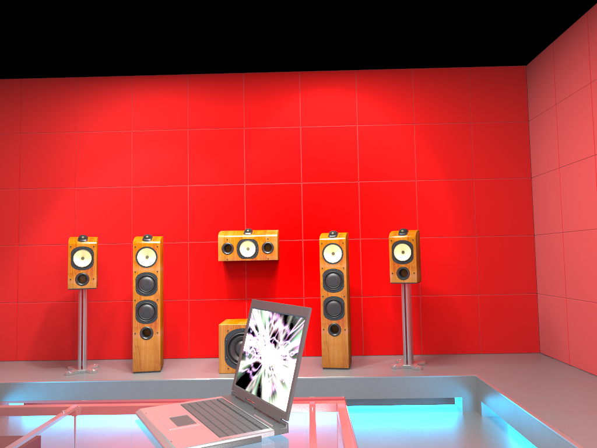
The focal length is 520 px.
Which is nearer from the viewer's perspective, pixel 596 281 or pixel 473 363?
pixel 596 281

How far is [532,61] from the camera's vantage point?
174 inches

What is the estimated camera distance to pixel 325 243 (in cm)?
398

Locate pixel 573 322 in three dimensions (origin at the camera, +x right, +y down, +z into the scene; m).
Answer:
(2.04, 0.73, 3.82)

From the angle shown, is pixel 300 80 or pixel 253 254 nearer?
pixel 253 254

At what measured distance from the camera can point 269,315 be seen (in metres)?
1.40

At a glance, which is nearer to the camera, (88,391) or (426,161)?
(88,391)

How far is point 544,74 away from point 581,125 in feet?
2.49

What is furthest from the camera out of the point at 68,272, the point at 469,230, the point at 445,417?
the point at 469,230

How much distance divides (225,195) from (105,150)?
3.74 ft

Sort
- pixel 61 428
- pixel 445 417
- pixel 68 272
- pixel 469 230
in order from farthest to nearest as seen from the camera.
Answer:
1. pixel 469 230
2. pixel 68 272
3. pixel 445 417
4. pixel 61 428

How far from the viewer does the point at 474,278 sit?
4448mm

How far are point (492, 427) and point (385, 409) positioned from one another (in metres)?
0.75

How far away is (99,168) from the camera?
4.58 metres

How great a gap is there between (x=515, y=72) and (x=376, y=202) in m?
1.68

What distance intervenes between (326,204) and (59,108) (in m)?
2.53

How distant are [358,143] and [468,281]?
1524 mm

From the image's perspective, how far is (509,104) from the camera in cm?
454

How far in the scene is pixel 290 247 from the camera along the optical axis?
4.50m

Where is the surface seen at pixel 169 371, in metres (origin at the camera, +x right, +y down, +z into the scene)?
(-0.98, 1.13, 3.95)

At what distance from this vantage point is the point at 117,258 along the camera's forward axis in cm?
452

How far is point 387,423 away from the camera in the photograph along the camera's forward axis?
3.39 meters

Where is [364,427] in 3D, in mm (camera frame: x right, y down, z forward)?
(422, 1308, 3327)
